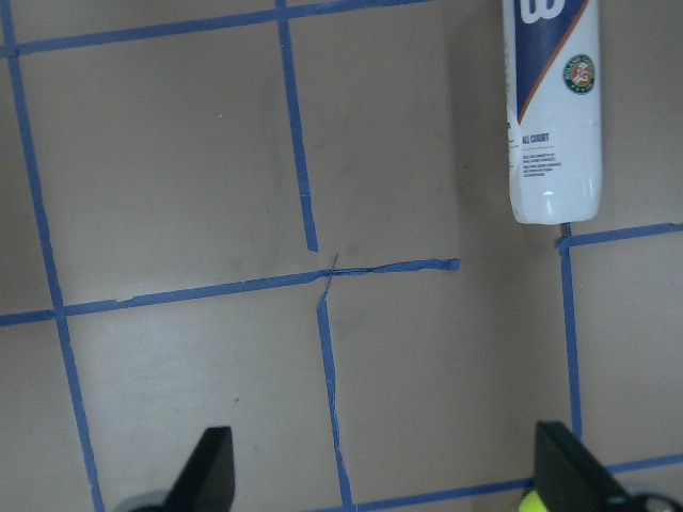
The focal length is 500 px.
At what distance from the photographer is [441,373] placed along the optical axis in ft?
1.592

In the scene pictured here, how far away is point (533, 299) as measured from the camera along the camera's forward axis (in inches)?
18.90

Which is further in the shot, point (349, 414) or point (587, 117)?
point (349, 414)

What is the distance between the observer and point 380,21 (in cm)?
44.6

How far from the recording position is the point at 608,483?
0.111 meters

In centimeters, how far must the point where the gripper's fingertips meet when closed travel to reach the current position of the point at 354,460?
36.2

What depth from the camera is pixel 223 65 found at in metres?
0.446

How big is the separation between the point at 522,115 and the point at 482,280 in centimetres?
15.5

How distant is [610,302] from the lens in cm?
48.3

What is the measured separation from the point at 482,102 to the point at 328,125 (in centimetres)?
14.5

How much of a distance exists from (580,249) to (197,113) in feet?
1.249

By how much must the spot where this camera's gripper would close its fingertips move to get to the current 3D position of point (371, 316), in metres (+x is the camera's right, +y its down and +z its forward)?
(0.016, -0.002, 0.316)

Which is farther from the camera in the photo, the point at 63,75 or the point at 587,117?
the point at 63,75

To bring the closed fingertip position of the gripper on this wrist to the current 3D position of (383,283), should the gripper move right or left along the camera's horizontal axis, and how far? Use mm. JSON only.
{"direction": "right", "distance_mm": 27}

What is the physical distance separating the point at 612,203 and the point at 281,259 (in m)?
0.320

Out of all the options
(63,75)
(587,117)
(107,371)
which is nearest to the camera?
(587,117)

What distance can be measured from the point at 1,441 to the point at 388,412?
0.378m

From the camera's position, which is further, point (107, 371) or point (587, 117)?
point (107, 371)

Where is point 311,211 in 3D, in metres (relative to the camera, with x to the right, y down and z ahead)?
(-0.030, -0.043, 0.463)

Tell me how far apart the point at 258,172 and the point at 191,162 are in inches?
2.43

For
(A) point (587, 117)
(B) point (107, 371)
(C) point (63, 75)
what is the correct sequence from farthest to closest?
(B) point (107, 371) > (C) point (63, 75) > (A) point (587, 117)

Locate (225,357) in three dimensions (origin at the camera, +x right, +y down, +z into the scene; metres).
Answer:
(-0.113, 0.096, 0.477)

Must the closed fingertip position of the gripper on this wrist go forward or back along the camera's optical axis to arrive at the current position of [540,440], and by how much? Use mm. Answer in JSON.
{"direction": "back", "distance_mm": 20}

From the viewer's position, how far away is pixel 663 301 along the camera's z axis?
484 mm

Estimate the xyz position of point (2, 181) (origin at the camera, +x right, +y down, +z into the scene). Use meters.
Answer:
(-0.311, -0.070, 0.450)

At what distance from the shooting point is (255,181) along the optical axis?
45.8 cm

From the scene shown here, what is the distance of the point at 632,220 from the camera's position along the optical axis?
0.475m
